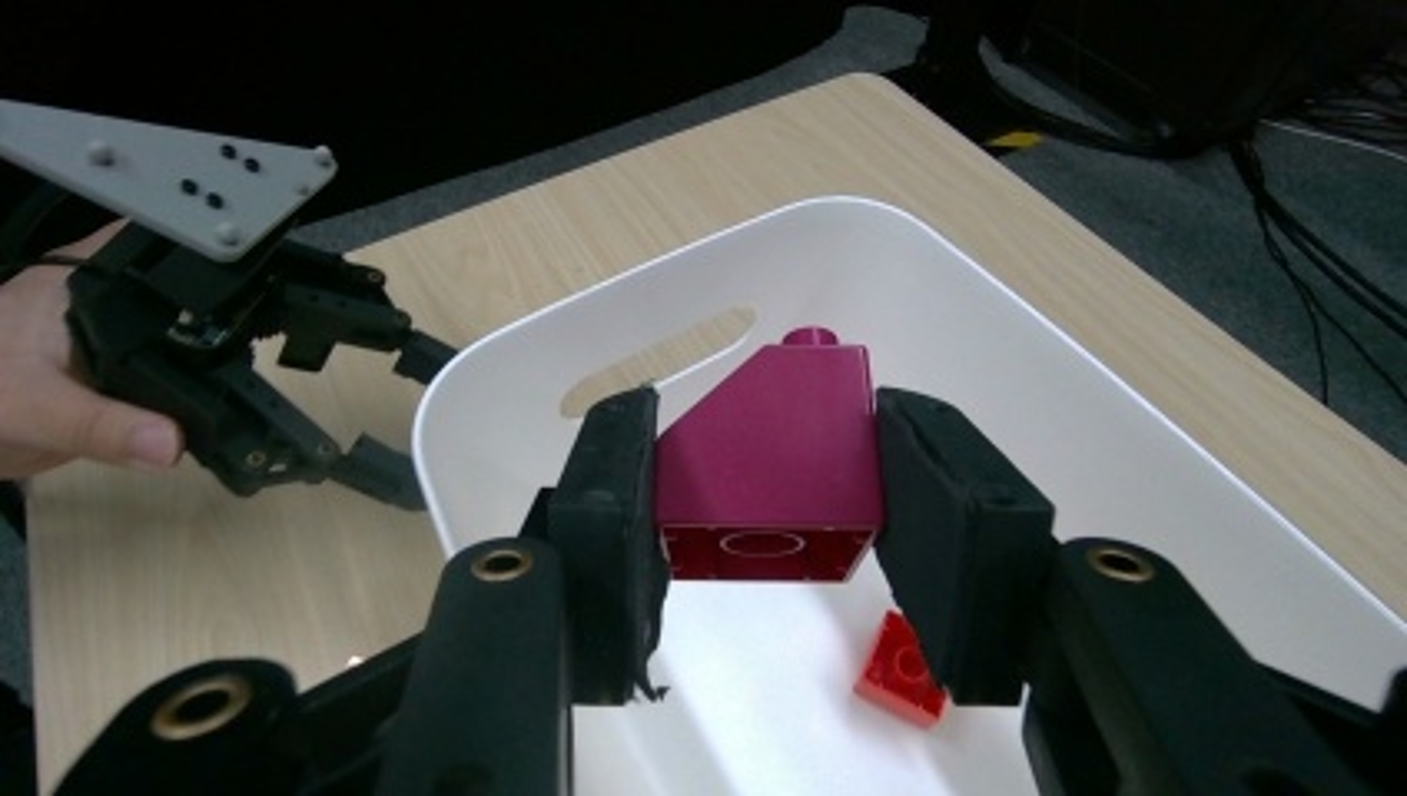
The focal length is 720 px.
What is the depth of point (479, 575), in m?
0.07
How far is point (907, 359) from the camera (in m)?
0.28
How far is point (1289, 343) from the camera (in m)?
1.21
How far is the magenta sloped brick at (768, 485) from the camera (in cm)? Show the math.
Real size: about 3.5 cm
Edge pixels: (768, 346), (768, 578)
Size in pixels = 578 - 346 = 232 px
Depth = focal length * real size / size in pixels = 720 * 3.5 / 232 = 10.9 cm
